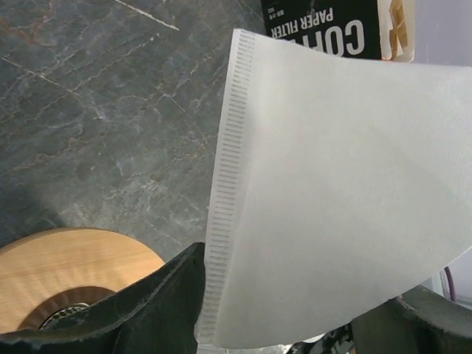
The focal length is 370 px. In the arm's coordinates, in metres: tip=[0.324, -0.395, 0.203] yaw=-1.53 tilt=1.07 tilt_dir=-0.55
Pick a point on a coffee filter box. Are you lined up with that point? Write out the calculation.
Coffee filter box: pixel (335, 26)
Going straight down, the gripper lands at: (100, 217)
Error right in the image ~ 0.169 m
Error up in the image ~ 0.161 m
Image right, in the arm's axes = (cos(yaw), sin(yaw)) = (cos(-1.53), sin(-1.53)) = (0.041, -0.999)
Image up, in the arm's axes = (-sin(yaw), cos(yaw)) = (0.999, 0.041)
Move = error right * image right + error up * image up = 0.169 * (0.041, -0.999) + 0.161 * (0.999, 0.041) = (0.168, -0.162) m
New position = tip + move = (0.324, -0.395) + (0.168, -0.162) = (0.492, -0.557) m
Length of the move = sqrt(0.168**2 + (-0.162)**2) = 0.233 m
Lined up (within 0.02 m)? 0.233 >= 0.02, so no
